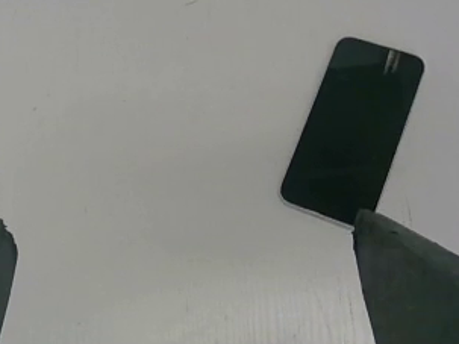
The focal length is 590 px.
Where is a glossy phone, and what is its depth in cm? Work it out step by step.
Pixel: (353, 150)
Edge pixels: (309, 113), (397, 146)
Apparent size = √((397 - 309)² + (146 - 113)²) = 94 px
Physical size ≈ 6.9 cm
Distance = focal length · physical size / apparent size = 590 · 6.9 / 94 = 43.3 cm
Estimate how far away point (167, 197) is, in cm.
45.0
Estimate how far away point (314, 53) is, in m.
0.475
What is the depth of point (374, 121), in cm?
44.4
